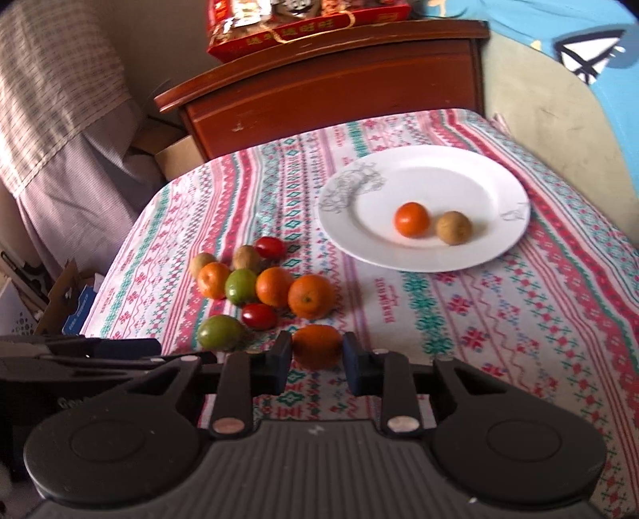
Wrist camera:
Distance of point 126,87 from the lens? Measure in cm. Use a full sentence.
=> The distance from the camera to point 126,87 comes out to 49.0 cm.
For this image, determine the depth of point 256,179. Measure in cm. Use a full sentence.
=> The distance from the camera to point 256,179 is 38.6 cm.
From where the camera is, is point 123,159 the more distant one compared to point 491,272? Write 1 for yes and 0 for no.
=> 1
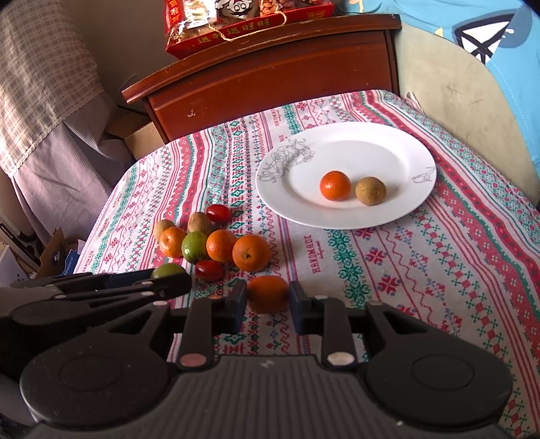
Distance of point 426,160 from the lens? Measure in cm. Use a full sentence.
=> The distance from the camera to point 426,160 comes out to 22.8 cm.
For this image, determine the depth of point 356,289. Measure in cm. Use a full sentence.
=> The distance from the camera to point 356,289 is 17.3 cm.
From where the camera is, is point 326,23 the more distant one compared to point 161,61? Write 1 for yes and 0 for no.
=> 0
